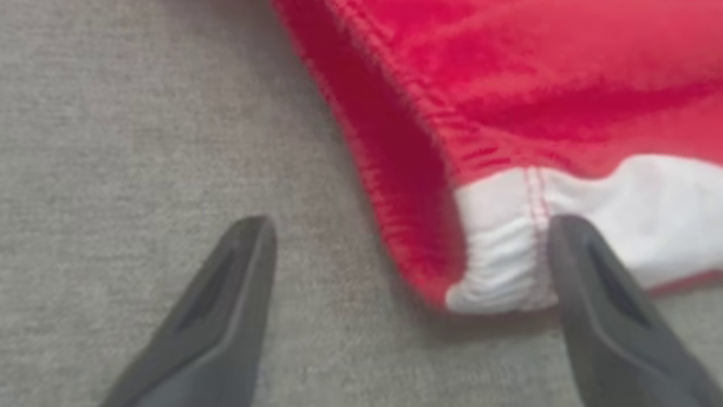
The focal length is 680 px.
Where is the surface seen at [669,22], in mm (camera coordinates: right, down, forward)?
(65, -38, 138)

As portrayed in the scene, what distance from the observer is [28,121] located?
0.404 ft

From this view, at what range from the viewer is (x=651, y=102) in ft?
0.450

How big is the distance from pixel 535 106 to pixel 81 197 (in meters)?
0.082

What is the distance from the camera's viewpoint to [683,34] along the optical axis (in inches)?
5.44

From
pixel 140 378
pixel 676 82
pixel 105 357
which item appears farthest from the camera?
pixel 676 82

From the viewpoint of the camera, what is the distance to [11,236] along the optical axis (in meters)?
0.114

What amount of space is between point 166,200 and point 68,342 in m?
0.027

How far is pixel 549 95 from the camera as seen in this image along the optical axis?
5.04 inches

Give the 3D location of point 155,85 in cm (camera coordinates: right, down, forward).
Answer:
(-3.8, -2.2, 13.2)

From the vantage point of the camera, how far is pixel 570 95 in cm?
13.0

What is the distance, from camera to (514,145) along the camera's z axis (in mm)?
119

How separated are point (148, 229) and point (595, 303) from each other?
7.4cm

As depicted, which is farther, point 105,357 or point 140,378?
point 105,357

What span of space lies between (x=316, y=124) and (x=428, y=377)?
0.052 m

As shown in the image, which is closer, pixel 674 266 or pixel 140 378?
pixel 140 378

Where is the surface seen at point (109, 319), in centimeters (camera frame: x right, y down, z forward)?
(-3.9, 1.8, 11.1)

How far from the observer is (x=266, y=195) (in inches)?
4.94

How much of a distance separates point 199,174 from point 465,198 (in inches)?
1.90

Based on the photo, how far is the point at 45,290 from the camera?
4.36 inches

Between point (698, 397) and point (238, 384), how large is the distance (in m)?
0.052

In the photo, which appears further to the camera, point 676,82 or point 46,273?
point 676,82

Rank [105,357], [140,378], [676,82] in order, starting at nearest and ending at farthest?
[140,378], [105,357], [676,82]
